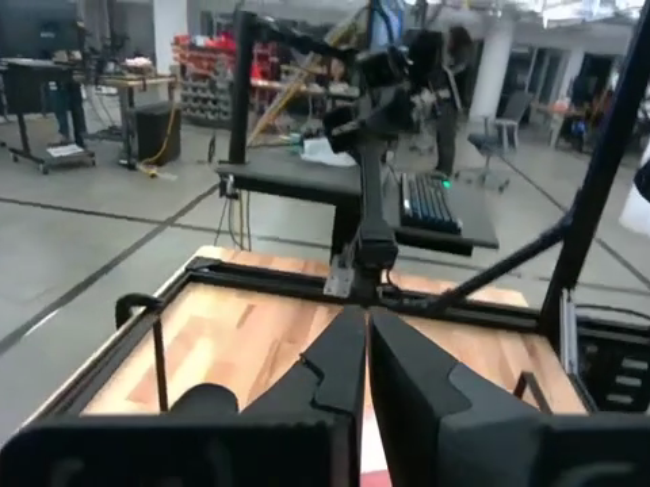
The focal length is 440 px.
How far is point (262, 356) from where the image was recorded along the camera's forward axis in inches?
28.89

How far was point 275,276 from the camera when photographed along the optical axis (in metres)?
0.95

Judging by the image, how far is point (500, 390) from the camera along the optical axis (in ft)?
0.21

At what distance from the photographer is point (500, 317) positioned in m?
0.85

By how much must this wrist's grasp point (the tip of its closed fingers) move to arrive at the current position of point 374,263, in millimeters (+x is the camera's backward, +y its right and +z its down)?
(-711, 82, 17)

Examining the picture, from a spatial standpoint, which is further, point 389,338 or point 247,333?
point 247,333

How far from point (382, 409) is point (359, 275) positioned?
0.78m

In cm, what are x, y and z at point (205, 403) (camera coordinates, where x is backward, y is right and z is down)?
(-50.9, -14.0, 18.7)

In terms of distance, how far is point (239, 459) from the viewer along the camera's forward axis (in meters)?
0.04

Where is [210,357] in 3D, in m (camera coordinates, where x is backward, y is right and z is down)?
(-0.722, -0.189, 0.189)

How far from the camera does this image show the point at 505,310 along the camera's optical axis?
2.861 ft

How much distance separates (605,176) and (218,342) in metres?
0.71

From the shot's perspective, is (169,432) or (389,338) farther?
(389,338)

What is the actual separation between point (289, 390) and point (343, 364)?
0.038ft

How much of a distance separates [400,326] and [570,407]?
70.7 cm

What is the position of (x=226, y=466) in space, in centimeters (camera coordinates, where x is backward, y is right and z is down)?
(-3.6, -0.8, 1.8)

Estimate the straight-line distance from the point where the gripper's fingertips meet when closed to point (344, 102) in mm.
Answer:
522

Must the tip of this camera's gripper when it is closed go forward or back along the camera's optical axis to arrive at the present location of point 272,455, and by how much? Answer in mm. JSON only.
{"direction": "back", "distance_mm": 74}

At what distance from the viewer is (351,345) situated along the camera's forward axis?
8.1cm

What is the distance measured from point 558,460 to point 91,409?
0.68 metres

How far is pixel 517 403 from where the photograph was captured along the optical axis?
6.1 cm

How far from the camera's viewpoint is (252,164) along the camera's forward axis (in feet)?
4.25

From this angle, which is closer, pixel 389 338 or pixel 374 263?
pixel 389 338

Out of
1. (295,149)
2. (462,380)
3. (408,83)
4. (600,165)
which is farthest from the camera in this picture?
(295,149)

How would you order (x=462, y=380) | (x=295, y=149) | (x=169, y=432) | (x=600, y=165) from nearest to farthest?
(x=169, y=432) < (x=462, y=380) < (x=600, y=165) < (x=295, y=149)

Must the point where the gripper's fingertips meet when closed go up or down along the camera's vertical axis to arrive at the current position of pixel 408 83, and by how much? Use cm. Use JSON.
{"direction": "up", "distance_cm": 21.2}

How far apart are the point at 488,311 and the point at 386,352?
858 millimetres
